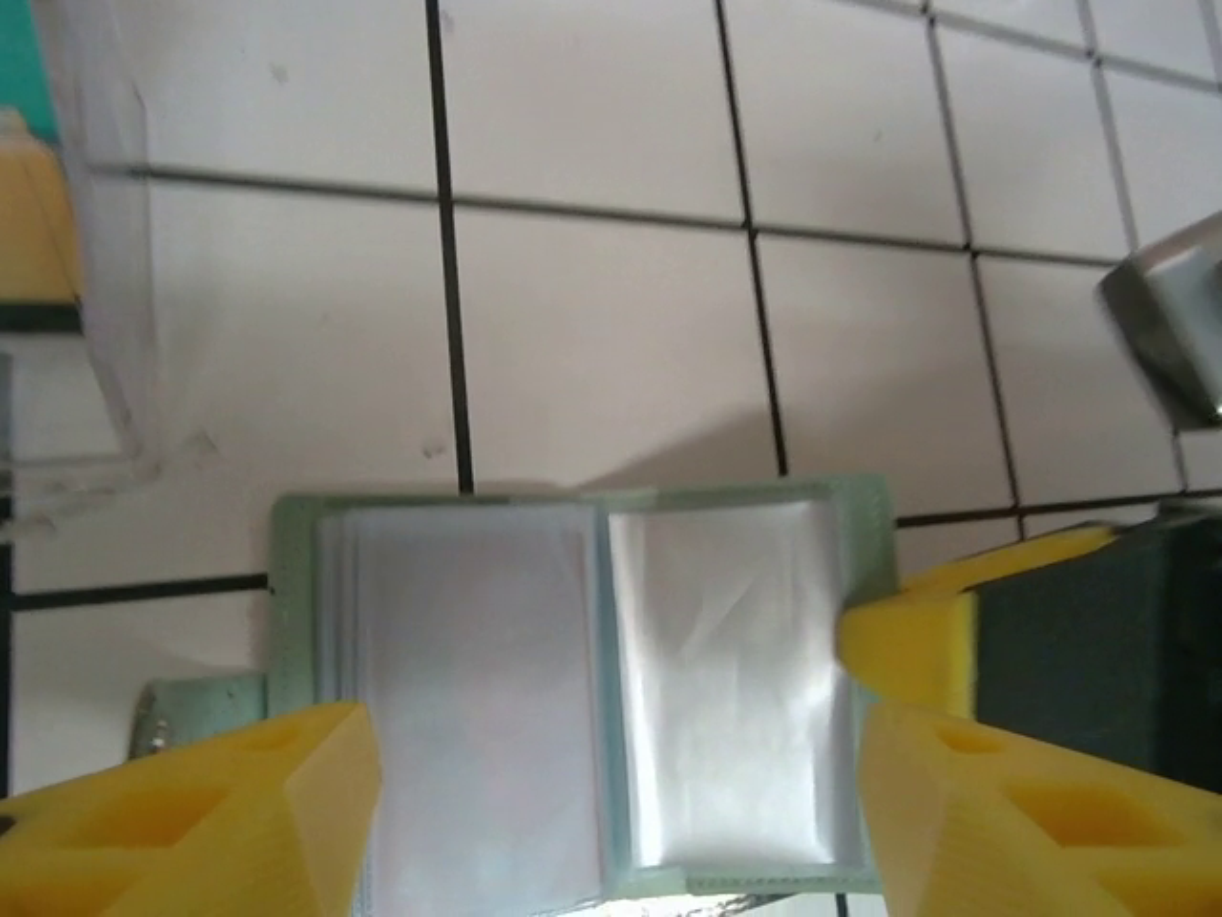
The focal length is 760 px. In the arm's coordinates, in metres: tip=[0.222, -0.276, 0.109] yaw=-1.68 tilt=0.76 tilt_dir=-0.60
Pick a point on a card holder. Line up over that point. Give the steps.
Card holder: pixel (592, 707)
Where the gripper would land: (453, 677)
Offset right in the image ~ 0.034 m
Offset up in the image ~ -0.008 m
Image right, in the arm's axes = (cos(yaw), sin(yaw)) = (cos(-1.68), sin(-1.68)) = (-0.109, -0.994)
Image up, in the arm's axes = (-sin(yaw), cos(yaw)) = (0.994, -0.109)
Move = offset right * image right + offset up * image up = 0.034 * (-0.109, -0.994) + (-0.008) * (0.994, -0.109) = (-0.012, -0.033) m
New position = tip + move = (0.222, -0.276) + (-0.012, -0.033) = (0.210, -0.309) m
Length of the move = sqrt((-0.012)**2 + (-0.033)**2) = 0.035 m
Lined up before moving (within 0.02 m)? 0.035 >= 0.02, so no
